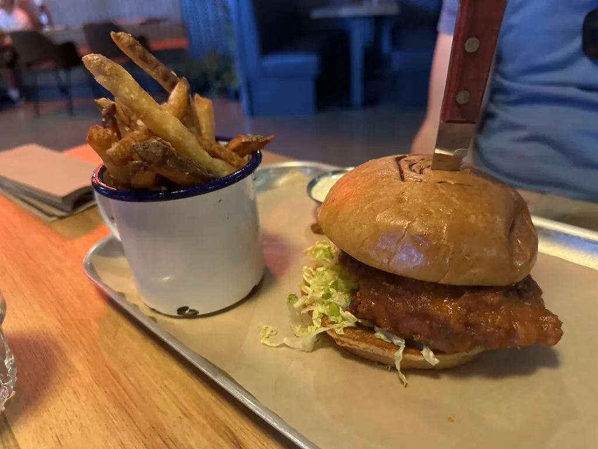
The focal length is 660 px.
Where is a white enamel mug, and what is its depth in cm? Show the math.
Location: (190, 241)
Edges: (102, 217), (263, 259)
Size in pixels = √((263 − 102)² + (259 − 217)²) = 166 px
True size ≈ 9.3 cm
Depth = focal length × true size / size in pixels = 660 × 9.3 / 166 = 37.0 cm
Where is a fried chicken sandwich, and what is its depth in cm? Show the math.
Location: (423, 268)
Edges: (308, 253), (531, 277)
Size in pixels = √((531 − 308)² + (277 − 253)²) = 224 px
True size ≈ 11.6 cm
Depth = focal length × true size / size in pixels = 660 × 11.6 / 224 = 34.2 cm
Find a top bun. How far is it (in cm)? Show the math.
Location: (431, 223)
Edges: (323, 201), (537, 245)
Size in pixels = √((537 − 323)² + (245 − 201)²) = 218 px
True size ≈ 11.2 cm
Depth = focal length × true size / size in pixels = 660 × 11.2 / 218 = 33.9 cm
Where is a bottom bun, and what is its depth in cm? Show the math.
Location: (388, 351)
Edges: (326, 331), (476, 356)
Size in pixels = √((476 − 326)² + (356 − 331)²) = 152 px
True size ≈ 8.0 cm
Depth = focal length × true size / size in pixels = 660 × 8.0 / 152 = 34.7 cm
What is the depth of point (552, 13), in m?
0.512
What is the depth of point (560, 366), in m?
0.348
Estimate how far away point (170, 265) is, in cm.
36.6
